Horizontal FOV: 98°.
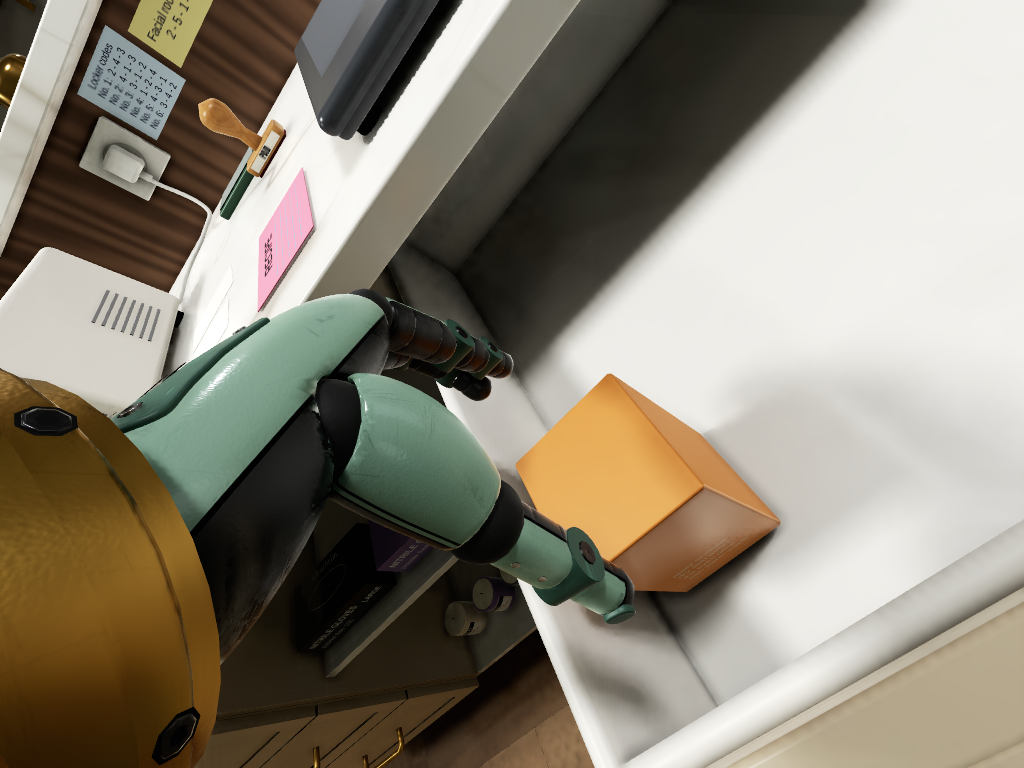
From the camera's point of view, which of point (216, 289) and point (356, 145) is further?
point (216, 289)

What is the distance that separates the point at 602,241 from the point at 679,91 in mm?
138

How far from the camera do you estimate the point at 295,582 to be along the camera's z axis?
0.888m

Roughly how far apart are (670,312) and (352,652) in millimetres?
796

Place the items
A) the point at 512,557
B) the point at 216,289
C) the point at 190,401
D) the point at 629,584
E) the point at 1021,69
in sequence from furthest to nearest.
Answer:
1. the point at 216,289
2. the point at 1021,69
3. the point at 629,584
4. the point at 512,557
5. the point at 190,401

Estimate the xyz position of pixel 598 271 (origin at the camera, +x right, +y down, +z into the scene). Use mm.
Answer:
(70, -91, 357)

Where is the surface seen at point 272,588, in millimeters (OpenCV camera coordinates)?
(-32, 28, 60)

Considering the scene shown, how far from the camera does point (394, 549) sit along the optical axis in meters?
0.691

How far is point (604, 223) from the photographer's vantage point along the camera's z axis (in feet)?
1.217

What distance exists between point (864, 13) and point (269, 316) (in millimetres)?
428

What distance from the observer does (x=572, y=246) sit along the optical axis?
388mm

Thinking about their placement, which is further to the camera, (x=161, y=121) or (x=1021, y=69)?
(x=161, y=121)

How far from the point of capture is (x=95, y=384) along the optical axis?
410 mm

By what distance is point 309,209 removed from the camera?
314mm

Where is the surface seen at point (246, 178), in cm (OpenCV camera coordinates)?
(-33.7, -26.1, 56.3)

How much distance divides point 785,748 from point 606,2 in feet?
1.666

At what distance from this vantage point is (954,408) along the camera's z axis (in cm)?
19.1

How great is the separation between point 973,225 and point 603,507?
221 mm

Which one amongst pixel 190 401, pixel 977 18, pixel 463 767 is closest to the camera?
pixel 190 401

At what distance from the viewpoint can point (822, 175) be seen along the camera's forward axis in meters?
0.262

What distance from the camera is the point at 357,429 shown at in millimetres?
76

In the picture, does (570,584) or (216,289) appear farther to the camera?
(216,289)

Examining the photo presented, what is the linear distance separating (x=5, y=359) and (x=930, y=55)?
2.252ft
